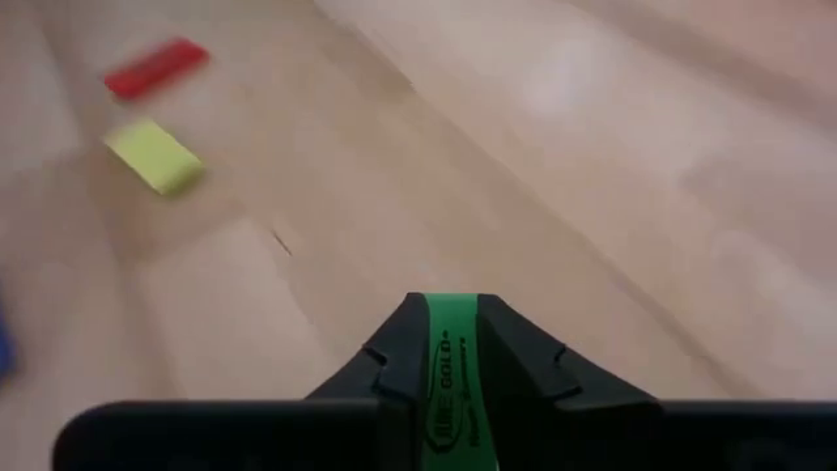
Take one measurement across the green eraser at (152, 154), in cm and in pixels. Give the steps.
True size ≈ 2.0 cm
Opposite edges: (137, 172), (170, 136)
Size in the image = √((170 − 137)² + (172 − 136)²) = 49 px
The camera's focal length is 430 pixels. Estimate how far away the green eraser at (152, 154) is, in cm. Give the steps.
Depth = focal length × true size ÷ size in the image = 430 × 2.0 ÷ 49 = 17.6 cm
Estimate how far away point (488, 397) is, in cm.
8.9
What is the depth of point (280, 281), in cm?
14.3
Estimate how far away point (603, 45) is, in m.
0.21
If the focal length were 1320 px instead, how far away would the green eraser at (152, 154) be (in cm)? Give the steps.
Depth = focal length × true size ÷ size in the image = 1320 × 2.0 ÷ 49 = 53.9 cm
